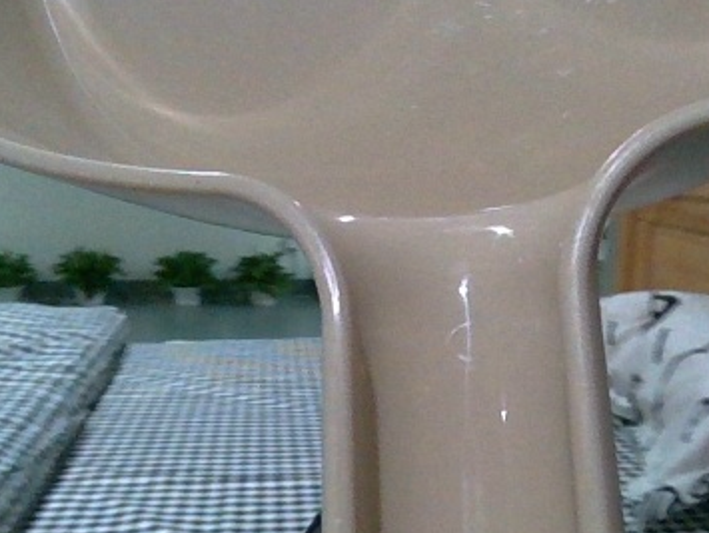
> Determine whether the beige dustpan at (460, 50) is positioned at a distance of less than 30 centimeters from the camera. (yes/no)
Yes
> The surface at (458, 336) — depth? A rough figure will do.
Close to 9 centimeters.
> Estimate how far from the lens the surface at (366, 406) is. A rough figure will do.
It's roughly 8 centimeters from the lens.
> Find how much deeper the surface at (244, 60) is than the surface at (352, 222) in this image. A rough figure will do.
It's 8 centimeters deeper.
